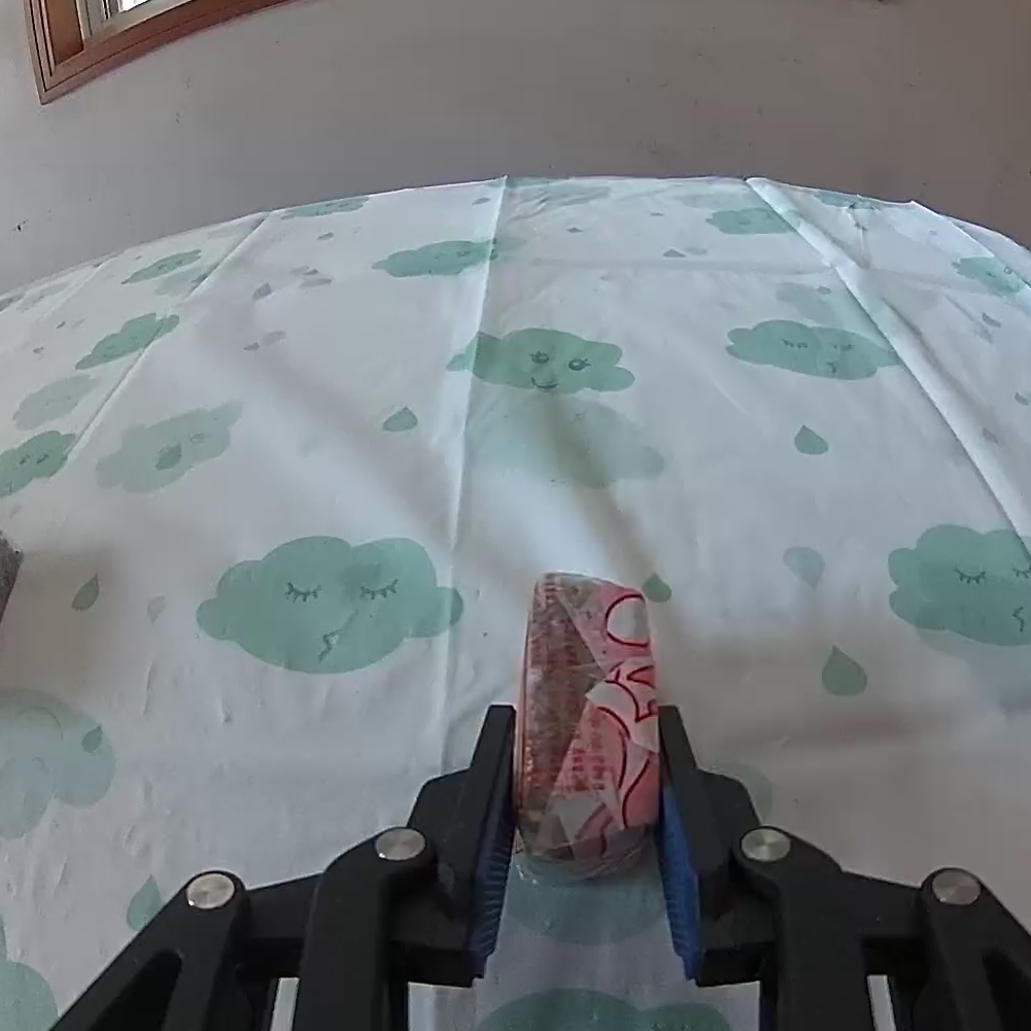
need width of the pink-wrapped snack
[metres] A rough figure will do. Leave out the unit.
0.02
